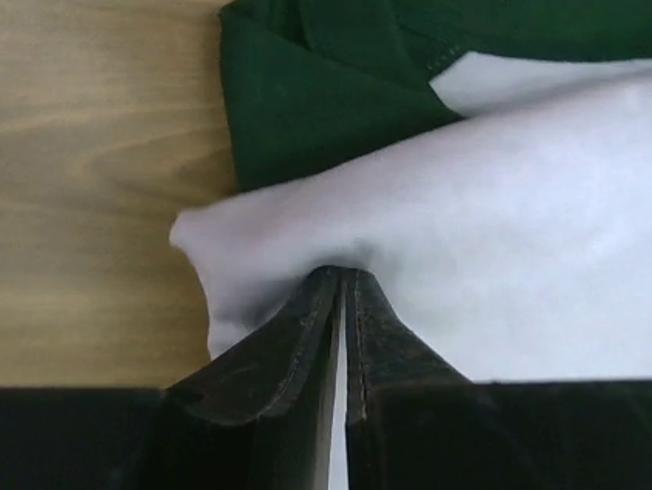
The green collar at (487, 5) is at a depth of 0.173 m.
The white cloth at (595, 222) sits 0.170 m from the camera.
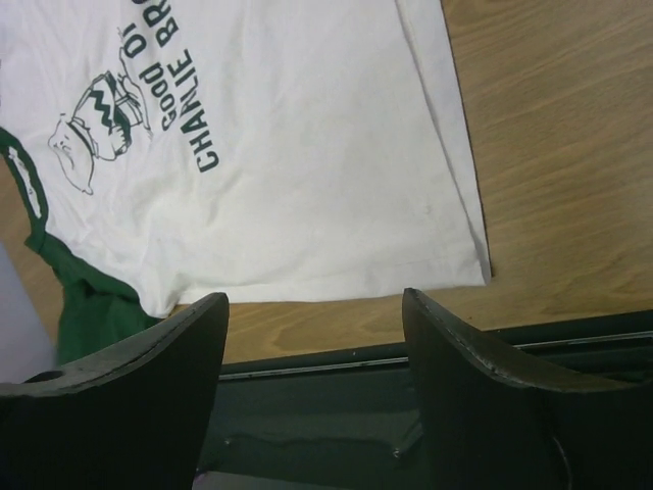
The lettering at (207, 161) is at a depth of 0.354 m.
Pixel (65, 293) sits 0.584 m from the camera.
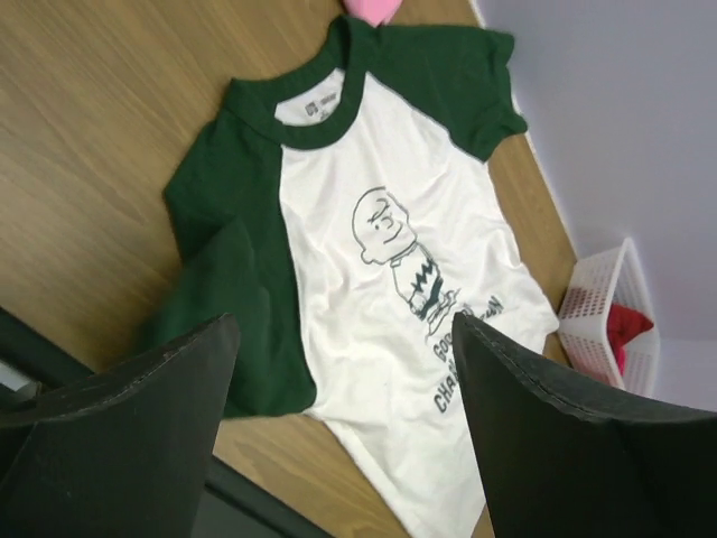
Pixel (249, 235) is at a depth of 0.383 m.
The tee at (392, 270) sits 0.516 m from the camera.
